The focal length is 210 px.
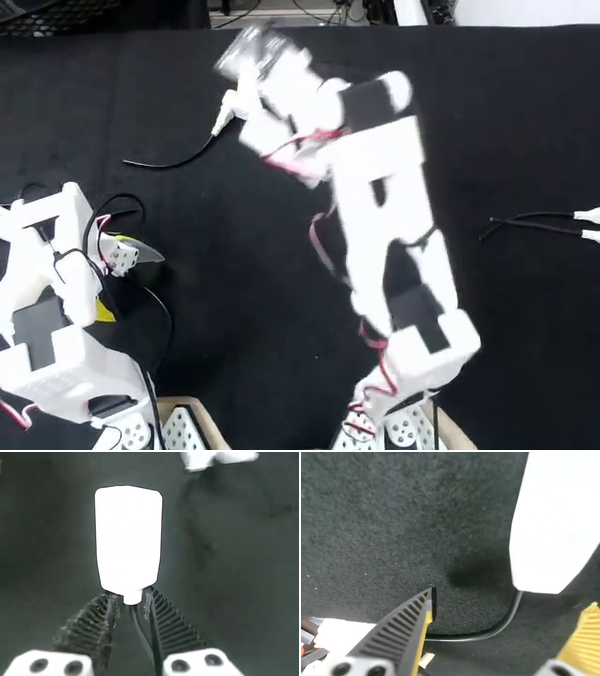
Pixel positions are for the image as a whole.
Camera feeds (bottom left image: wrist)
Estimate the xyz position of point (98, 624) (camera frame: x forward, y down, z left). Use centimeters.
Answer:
(9.7, 2.9, 2.2)

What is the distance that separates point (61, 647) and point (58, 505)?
0.657ft

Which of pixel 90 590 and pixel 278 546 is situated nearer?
pixel 90 590

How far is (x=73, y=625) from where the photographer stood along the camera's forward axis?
9.4 cm

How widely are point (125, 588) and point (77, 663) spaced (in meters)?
0.050

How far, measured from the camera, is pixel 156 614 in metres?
0.104

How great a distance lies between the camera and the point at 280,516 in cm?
30.3

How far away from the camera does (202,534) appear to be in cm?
28.4

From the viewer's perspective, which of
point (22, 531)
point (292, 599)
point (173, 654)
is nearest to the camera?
point (173, 654)

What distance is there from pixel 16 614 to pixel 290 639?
398 millimetres

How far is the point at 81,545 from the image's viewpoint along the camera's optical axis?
255mm

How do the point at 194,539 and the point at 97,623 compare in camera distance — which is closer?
the point at 97,623

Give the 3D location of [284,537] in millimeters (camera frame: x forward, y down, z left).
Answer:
(309, -35, -200)

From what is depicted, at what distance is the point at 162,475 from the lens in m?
0.264

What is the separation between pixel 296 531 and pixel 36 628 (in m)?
0.379

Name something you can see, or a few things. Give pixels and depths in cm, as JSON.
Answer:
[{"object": "white plug", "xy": [128, 536], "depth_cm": 10.7}]

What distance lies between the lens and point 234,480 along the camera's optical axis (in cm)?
28.2

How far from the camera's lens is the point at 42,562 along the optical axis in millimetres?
250
